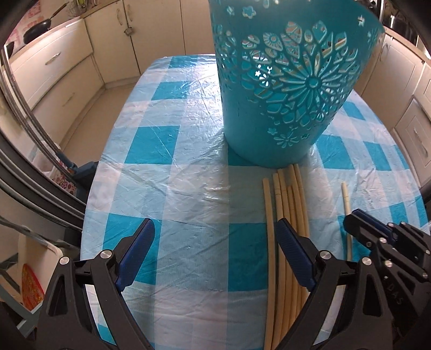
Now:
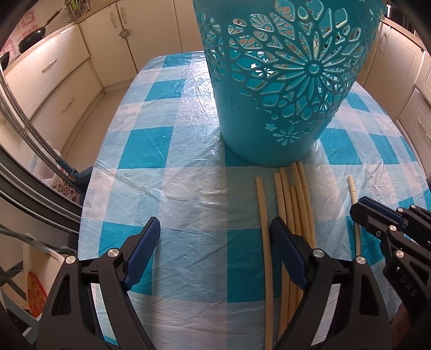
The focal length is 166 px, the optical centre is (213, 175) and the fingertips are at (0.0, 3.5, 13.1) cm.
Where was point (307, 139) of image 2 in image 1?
[304, 144]
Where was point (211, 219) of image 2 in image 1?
[214, 213]
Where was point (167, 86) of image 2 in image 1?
[173, 87]
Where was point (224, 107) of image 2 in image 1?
[231, 111]
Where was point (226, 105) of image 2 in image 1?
[233, 110]
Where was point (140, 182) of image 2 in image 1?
[147, 176]
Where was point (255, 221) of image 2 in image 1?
[254, 216]
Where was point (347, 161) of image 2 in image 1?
[340, 165]
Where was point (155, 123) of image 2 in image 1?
[161, 122]
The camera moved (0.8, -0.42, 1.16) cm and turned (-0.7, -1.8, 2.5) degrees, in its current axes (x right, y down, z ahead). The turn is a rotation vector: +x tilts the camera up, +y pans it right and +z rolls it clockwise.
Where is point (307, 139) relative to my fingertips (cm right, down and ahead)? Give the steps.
In image 1: (304, 144)
Lens distortion: too large to triangulate
Depth ≈ 11.1 cm
Right of the camera ≈ 7.2 cm
Down from the camera ≈ -2.7 cm
From the fingertips = (right, down, depth) - fingertips = (7.2, -2.7, 11.1) - (0.0, 3.5, 13.1) = (7.2, -6.2, -2.0) cm
Is that point where the fingertips would close? no
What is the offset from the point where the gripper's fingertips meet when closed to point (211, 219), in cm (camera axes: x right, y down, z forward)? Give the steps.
In image 1: (214, 213)
Lens distortion: small
With the camera's turn undone = (214, 213) rotated by (0.7, 1.8, -2.5) degrees = (221, 211)
Parallax in x = 221 - 211 = 10 px
Pixels from centre = 221 - 213 = 8 px
Depth = (focal length · move right - pixels from centre · move ahead) / parallax = (166 · 0.8 - 8 · 1.16) / 10 = (132.8 - 9.28) / 10 = 123.52 / 10 = 12.4 cm
Right of the camera = (x - centre x) · depth / focal length = (211 - 213) · 12.4 / 166 = -0.1 cm
Down from the camera = (y - centre y) · depth / focal length = (219 - 175) · 12.4 / 166 = 3.3 cm
From the fingertips = (right, down, depth) - fingertips = (-0.1, 3.3, 12.4) - (0.0, 3.5, 13.1) = (-0.1, -0.2, -0.7) cm
Is that point where the fingertips would close? yes
